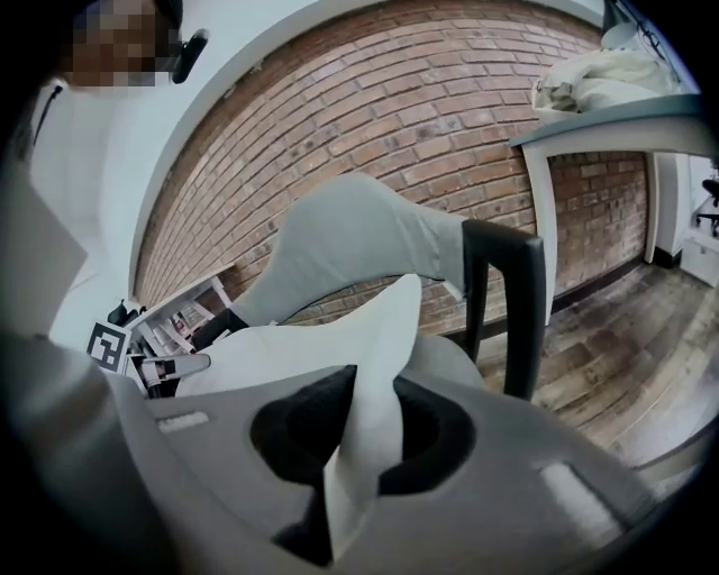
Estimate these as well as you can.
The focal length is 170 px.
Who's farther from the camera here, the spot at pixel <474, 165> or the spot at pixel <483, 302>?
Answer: The spot at pixel <474, 165>.
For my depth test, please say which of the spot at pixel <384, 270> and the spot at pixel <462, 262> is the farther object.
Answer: The spot at pixel <384, 270>.
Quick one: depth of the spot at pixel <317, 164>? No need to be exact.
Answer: Approximately 487 millimeters.
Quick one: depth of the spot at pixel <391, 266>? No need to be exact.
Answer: Approximately 368 millimeters.
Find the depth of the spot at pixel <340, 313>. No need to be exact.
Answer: Approximately 742 millimeters.
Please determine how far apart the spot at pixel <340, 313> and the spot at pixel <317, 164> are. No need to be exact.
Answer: Approximately 590 millimeters.
